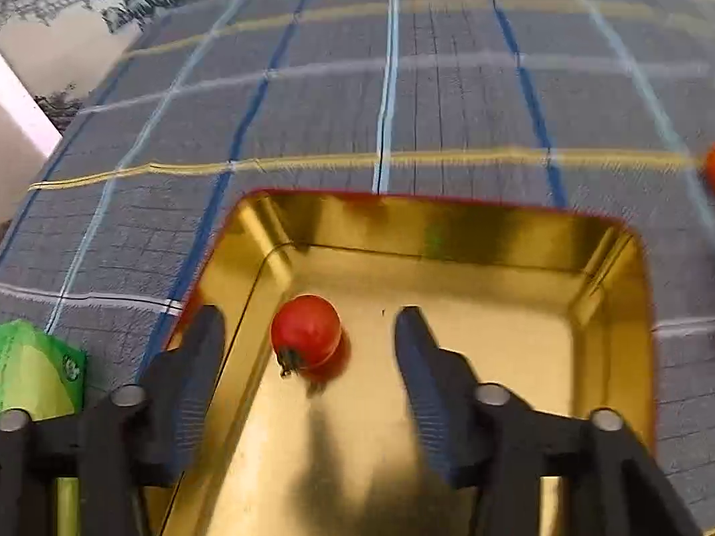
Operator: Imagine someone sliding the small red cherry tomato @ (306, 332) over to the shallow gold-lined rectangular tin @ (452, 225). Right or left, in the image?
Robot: right
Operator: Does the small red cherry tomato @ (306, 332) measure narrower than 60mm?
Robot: Yes
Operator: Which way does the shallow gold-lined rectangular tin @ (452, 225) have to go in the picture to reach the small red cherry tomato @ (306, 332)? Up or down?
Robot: down
